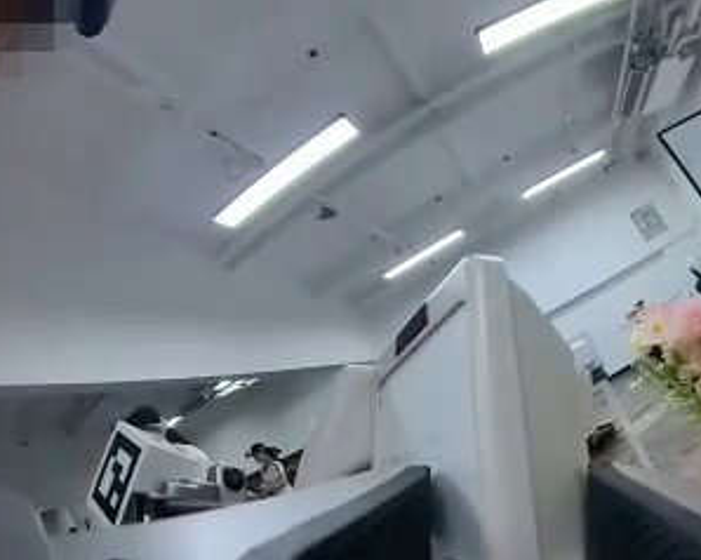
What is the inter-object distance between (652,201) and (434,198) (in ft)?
12.269

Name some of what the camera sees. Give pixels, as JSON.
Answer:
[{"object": "telephone", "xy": [492, 476]}]

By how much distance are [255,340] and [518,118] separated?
419.2 centimetres

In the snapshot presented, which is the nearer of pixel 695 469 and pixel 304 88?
pixel 695 469

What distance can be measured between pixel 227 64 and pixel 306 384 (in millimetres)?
5639

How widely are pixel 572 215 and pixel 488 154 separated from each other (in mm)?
2097

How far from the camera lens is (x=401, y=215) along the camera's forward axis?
517.0 centimetres

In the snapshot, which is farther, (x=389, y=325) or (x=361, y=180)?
(x=389, y=325)

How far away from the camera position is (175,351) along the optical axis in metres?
3.672

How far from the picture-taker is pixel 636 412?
8.681ft

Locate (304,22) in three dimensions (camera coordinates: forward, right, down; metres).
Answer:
(2.565, -0.487, -1.925)

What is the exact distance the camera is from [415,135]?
3.581 meters

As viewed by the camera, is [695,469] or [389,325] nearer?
[695,469]

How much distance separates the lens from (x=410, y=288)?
637.4 cm

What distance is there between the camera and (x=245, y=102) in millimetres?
3078

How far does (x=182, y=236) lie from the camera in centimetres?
423.8

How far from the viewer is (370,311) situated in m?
6.724

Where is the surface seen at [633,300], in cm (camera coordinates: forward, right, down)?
(443.1, 442.8, 30.1)
